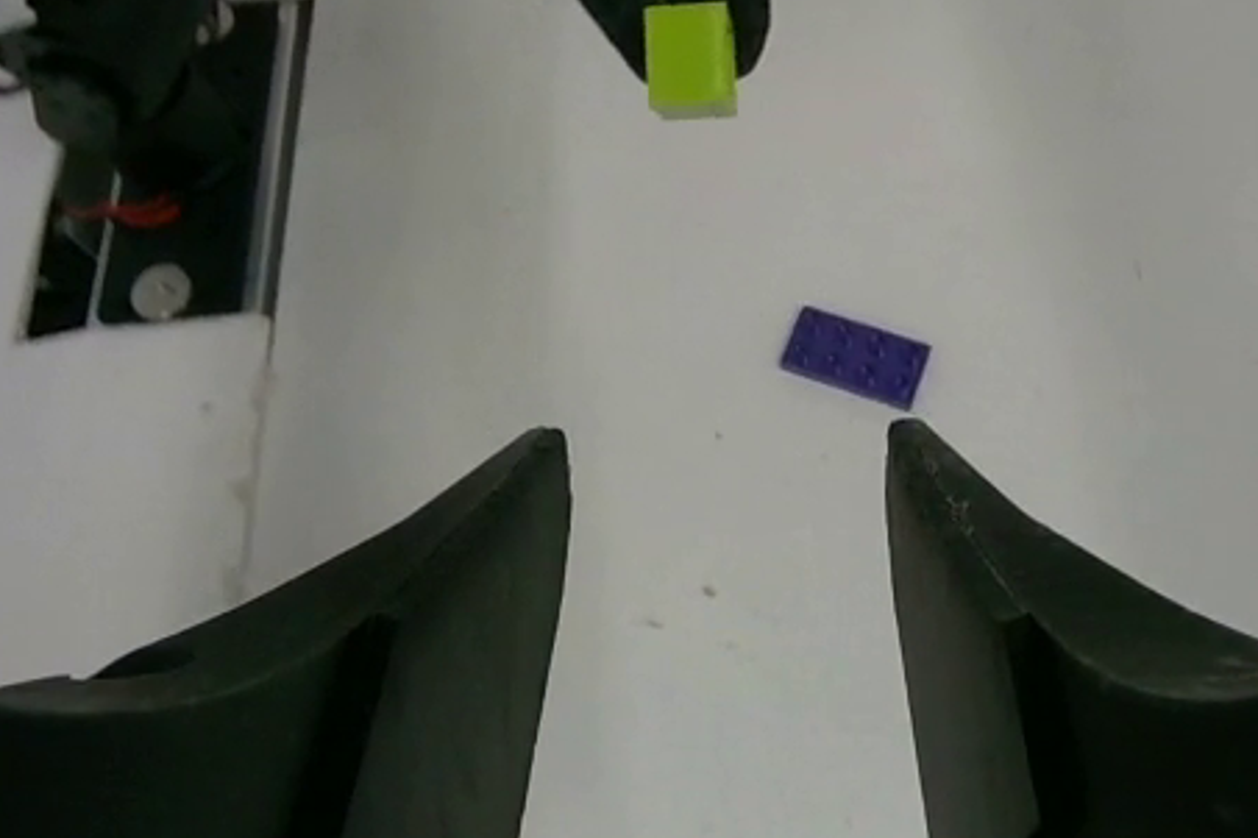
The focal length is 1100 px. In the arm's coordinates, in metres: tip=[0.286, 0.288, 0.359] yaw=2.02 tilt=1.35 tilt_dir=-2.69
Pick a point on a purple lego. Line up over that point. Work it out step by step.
Purple lego: at (830, 349)
Going straight down, the gripper lands at: (761, 737)
Offset right in the image ≈ 0.033 m
Offset up in the image ≈ 0.168 m
Image right, in the arm's axes = (cos(yaw), sin(yaw)) = (cos(2.02), sin(2.02)) = (-0.434, 0.901)
Image up, in the arm's axes = (-sin(yaw), cos(yaw)) = (-0.901, -0.434)
Move = offset right × image right + offset up × image up = 0.033 × (-0.434, 0.901) + 0.168 × (-0.901, -0.434) = (-0.166, -0.043) m
New position = tip + move = (0.286, 0.288) + (-0.166, -0.043) = (0.120, 0.245) m
Length of the move = √((-0.166)² + (-0.043)²) = 0.171 m
Lined up to begin with (within 0.02 m)? 0.171 ≥ 0.02, so no
